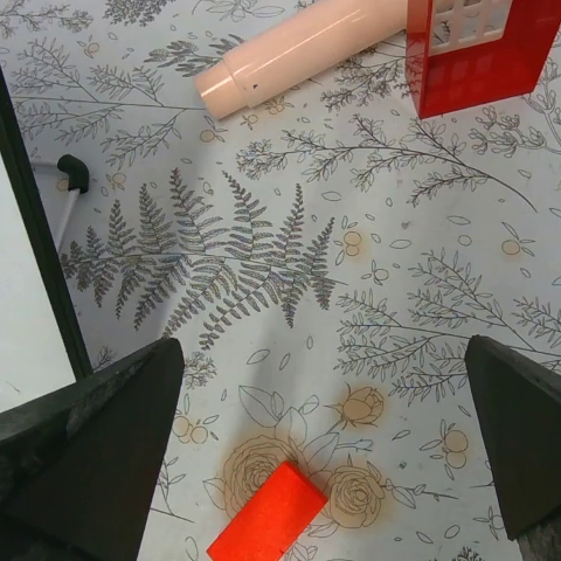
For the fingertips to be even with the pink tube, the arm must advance 8 inches.
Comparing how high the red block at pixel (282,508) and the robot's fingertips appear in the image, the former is lower.
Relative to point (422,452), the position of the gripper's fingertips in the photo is higher.
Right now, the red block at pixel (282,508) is 4 inches from the gripper tips.
